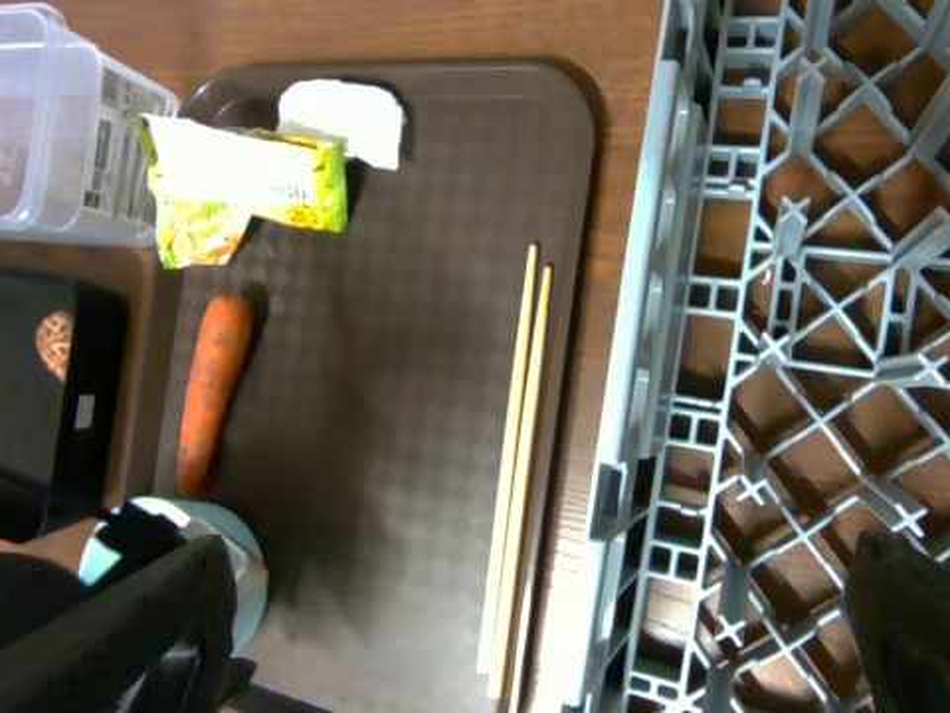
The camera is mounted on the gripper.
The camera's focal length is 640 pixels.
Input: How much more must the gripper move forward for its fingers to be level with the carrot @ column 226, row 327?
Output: Around 29.8 centimetres
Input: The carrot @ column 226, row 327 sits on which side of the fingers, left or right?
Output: Left
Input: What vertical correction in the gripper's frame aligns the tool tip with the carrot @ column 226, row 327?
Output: 8.0 centimetres down
